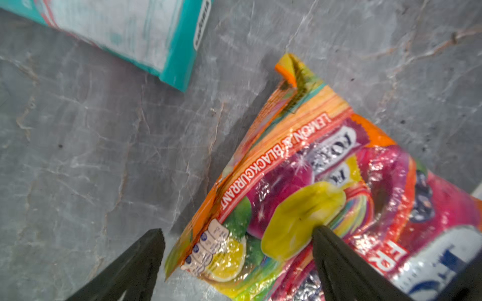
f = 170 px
(1) TCP to the bag at <315, 169>, side/vertical/depth components (centimetres)? Round it. Use signs: + is left and down and forward.
Solution: [-4, -4, 0]
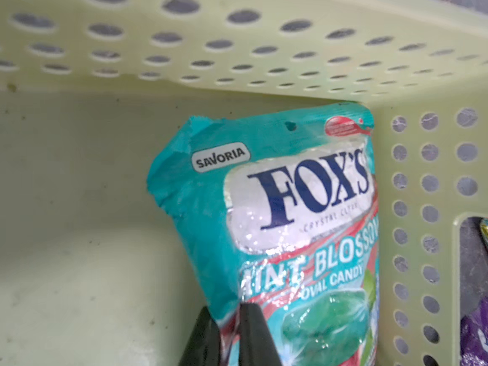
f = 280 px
(2) TCP to the purple candy bag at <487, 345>, side/vertical/depth components (centimetres)? Round it. Use signs: + is left and down and forward.
Solution: [-18, 11, 6]
